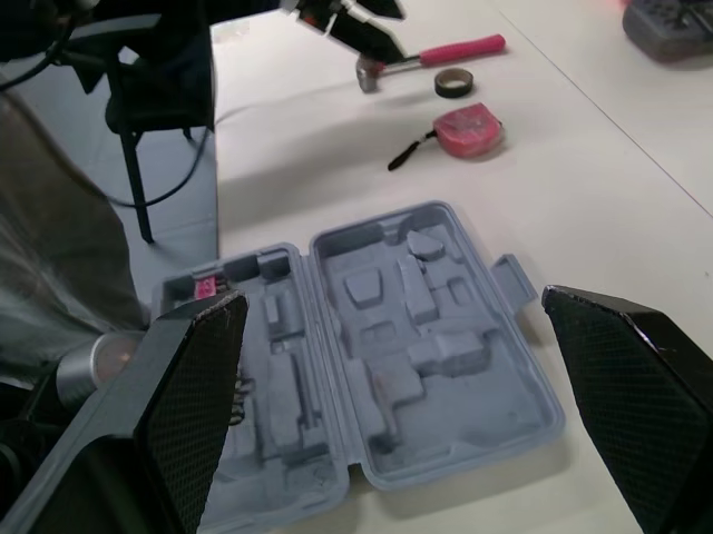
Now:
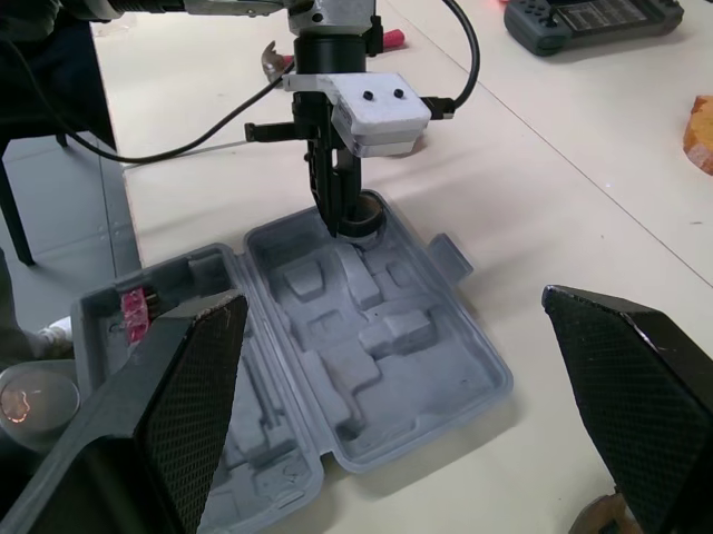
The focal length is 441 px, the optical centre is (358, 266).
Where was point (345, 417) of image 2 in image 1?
[380, 431]
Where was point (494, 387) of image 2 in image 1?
[543, 426]
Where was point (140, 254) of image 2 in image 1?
[220, 245]
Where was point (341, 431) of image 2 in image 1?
[375, 443]
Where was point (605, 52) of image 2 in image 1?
out of view
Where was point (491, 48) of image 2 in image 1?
[604, 53]
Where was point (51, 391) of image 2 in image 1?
hidden
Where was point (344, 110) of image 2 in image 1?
moved
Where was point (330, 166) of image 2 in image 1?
moved
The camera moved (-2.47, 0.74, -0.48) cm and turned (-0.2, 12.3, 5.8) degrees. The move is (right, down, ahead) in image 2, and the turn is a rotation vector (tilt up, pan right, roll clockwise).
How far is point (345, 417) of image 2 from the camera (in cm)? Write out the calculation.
In image 1: (380, 431)
Lens distortion: small
With the camera's turn undone = (380, 431) rotated by (0.2, -12.3, -5.8) degrees = (302, 432)
Shift in x = 302 - 345 = -43 px
Pixels from centre = 302 - 358 = -56 px
Depth = (focal length * move right - pixels from centre * move ahead) / shift = (441 * (-2.47) - (-56) * (-0.48)) / (-43) = (-1089.27 - 26.88) / (-43) = -1116.15 / (-43) = 26.0 cm
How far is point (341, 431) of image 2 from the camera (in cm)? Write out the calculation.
In image 1: (375, 443)
Lens distortion: small
With the camera's turn undone = (375, 443) rotated by (0.2, -12.3, -5.8) degrees = (298, 445)
Shift in x = 298 - 341 = -43 px
Pixels from centre = 298 - 358 = -60 px
Depth = (focal length * move right - pixels from centre * move ahead) / shift = (441 * (-2.47) - (-60) * (-0.48)) / (-43) = (-1089.27 - 28.8) / (-43) = -1118.07 / (-43) = 26.0 cm
